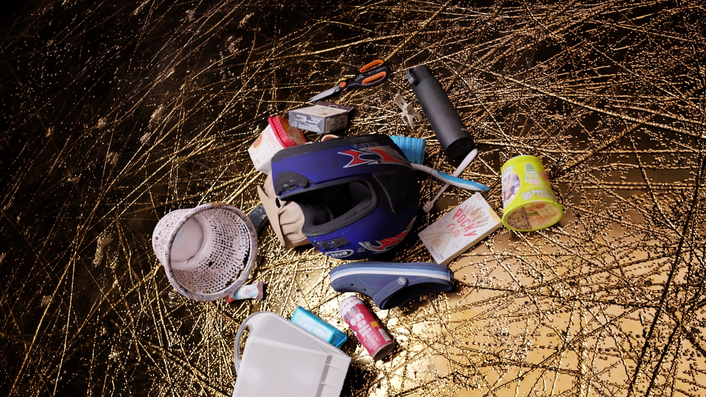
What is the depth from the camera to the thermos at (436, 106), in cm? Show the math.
Opposite edges: (417, 65), (463, 155)
Real span parallel to the image plane ≈ 23.2 cm
Apparent span = sqrt((463 - 417)^2 + (155 - 65)^2) = 101 px
Focal length ≈ 510 px
Depth = focal length * real span / apparent span = 510 * 23.2 / 101 = 117.1 cm
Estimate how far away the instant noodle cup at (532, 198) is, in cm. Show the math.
Opposite edges: (529, 155), (529, 231)
Real span parallel to the image plane ≈ 14.9 cm
Apparent span = 231 - 155 = 76 px
Depth = focal length * real span / apparent span = 510 * 14.9 / 76 = 100.0 cm
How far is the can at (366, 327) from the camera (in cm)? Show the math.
Opposite edges: (345, 299), (386, 355)
Real span parallel to the image plane ≈ 14.3 cm
Apparent span = sqrt((386 - 345)^2 + (355 - 299)^2) = 69 px
Depth = focal length * real span / apparent span = 510 * 14.3 / 69 = 105.7 cm
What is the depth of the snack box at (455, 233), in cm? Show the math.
Opposite edges: (429, 252), (492, 208)
Real span parallel to the image plane ≈ 16.0 cm
Apparent span = sqrt((492 - 429)^2 + (252 - 208)^2) = 77 px
Depth = focal length * real span / apparent span = 510 * 16.0 / 77 = 106.0 cm
